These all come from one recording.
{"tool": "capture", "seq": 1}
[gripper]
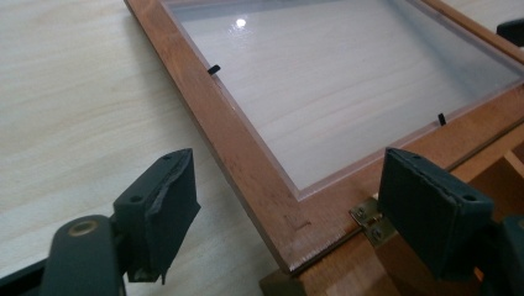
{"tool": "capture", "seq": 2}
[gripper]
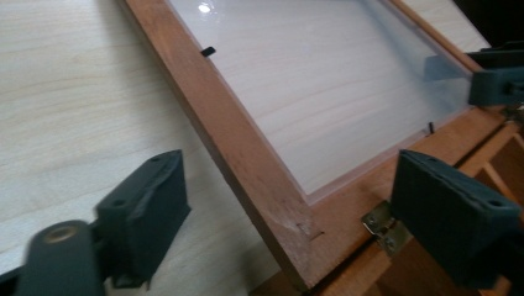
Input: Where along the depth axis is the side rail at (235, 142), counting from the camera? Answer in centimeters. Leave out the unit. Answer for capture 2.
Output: 8.8
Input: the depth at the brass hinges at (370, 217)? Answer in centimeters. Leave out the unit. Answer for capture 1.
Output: 8.7
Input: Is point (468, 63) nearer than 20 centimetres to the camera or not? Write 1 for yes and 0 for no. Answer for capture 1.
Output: 0
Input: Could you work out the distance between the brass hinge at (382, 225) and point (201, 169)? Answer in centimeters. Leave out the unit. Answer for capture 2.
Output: 8.1
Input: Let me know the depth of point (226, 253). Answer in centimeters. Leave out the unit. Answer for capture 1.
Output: 13.0
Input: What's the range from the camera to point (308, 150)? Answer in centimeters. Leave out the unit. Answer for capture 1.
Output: 16.8
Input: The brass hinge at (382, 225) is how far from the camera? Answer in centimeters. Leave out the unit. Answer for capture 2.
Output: 8.7
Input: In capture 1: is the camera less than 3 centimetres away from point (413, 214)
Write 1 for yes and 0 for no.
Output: 0
